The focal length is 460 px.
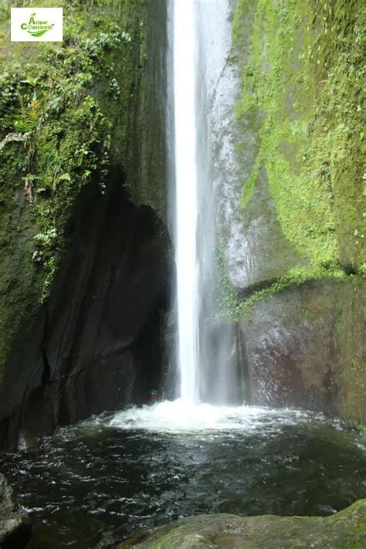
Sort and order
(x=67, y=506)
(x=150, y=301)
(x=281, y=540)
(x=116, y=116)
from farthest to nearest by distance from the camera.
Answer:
1. (x=150, y=301)
2. (x=116, y=116)
3. (x=67, y=506)
4. (x=281, y=540)

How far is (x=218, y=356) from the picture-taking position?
30.2 ft

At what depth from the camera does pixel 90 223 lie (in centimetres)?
729

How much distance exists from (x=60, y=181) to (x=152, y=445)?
3944mm

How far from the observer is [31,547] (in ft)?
11.7

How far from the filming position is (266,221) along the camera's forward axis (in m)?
9.23

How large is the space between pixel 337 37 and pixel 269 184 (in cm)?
299

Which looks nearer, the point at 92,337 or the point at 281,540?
the point at 281,540

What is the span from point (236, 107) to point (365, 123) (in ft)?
14.9

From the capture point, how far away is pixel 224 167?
403 inches

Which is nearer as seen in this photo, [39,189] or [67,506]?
[67,506]

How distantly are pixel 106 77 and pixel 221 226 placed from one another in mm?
3854

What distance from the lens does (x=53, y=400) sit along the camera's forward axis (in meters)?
7.15

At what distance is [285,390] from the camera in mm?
8219

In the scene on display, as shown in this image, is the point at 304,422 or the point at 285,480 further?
the point at 304,422

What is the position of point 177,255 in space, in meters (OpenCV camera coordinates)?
(-0.13, -0.42, 10.21)

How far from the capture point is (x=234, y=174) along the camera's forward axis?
395 inches

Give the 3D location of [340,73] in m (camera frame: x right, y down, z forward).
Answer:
(2.51, -3.20, 7.27)

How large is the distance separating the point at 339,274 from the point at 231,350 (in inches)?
103

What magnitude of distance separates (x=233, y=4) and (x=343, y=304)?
27.1ft

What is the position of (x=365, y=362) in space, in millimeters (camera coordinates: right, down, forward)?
(2762, 1331, 6883)

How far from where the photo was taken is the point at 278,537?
2777 mm

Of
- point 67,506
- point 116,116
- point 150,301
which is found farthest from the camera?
point 150,301
